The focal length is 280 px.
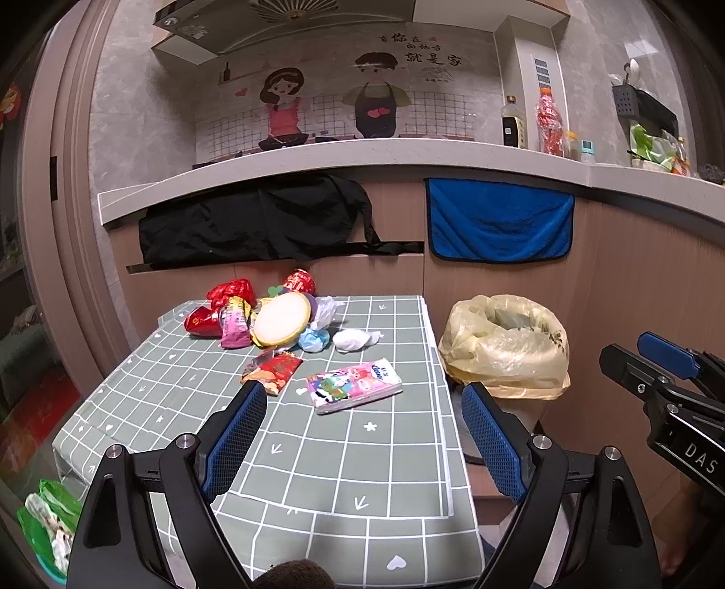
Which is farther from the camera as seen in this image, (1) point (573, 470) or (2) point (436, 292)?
(2) point (436, 292)

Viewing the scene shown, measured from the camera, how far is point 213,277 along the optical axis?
2.066ft

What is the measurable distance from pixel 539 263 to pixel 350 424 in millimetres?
542

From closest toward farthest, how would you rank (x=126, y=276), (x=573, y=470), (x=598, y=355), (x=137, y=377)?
(x=573, y=470) → (x=137, y=377) → (x=598, y=355) → (x=126, y=276)

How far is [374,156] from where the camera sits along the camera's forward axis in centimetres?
46.8

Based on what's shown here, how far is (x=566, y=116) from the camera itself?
55.3cm

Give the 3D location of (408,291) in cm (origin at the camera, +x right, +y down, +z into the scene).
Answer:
(9.8, -3.3, 60.2)

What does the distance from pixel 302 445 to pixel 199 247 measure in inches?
20.90

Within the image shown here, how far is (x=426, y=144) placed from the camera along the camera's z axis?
0.449 metres

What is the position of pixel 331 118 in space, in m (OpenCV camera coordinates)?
(-0.124, -0.746, 0.920)

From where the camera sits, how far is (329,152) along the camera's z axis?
0.470 m

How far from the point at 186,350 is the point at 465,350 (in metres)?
0.494

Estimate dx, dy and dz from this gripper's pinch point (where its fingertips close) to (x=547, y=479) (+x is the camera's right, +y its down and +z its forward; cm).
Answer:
(4.9, 1.1, -7.9)

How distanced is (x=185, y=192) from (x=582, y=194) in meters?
0.923

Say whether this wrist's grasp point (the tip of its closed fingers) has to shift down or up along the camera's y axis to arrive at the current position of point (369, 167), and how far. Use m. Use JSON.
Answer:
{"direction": "up", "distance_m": 0.305}

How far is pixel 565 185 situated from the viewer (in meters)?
0.462

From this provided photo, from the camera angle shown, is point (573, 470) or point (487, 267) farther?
point (487, 267)

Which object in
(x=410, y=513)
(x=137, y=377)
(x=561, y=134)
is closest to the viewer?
(x=410, y=513)

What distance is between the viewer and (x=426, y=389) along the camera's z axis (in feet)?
1.129

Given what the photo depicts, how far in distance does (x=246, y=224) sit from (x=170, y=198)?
23.4 centimetres

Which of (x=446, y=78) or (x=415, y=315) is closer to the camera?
(x=415, y=315)

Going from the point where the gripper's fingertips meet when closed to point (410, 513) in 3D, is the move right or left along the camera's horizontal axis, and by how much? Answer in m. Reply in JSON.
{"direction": "right", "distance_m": 0.042}

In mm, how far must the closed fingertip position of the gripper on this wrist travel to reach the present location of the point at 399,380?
217

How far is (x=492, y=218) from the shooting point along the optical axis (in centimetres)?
50.8

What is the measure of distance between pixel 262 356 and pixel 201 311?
0.196 metres

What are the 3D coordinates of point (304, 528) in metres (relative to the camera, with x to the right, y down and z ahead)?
(-0.051, 0.193, 0.182)

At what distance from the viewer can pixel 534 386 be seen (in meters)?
0.373
